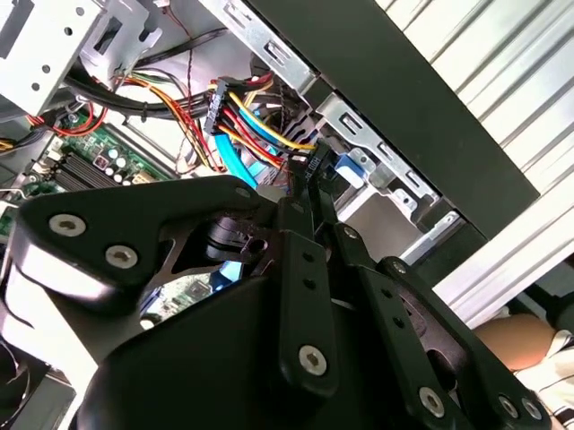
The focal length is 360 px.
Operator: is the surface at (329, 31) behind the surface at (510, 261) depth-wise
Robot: no
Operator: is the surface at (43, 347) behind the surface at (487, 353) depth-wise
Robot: no
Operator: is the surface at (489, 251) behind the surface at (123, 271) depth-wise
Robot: yes
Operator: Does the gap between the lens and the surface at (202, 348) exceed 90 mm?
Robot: no
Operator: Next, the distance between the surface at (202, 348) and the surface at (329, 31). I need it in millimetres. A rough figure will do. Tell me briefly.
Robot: It's about 141 mm.
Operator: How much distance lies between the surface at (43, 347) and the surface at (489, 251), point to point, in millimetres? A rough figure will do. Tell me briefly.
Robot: That's roughly 453 mm.
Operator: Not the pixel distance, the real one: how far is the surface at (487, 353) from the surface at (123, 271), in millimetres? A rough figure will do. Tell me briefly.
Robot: Close to 93 mm.
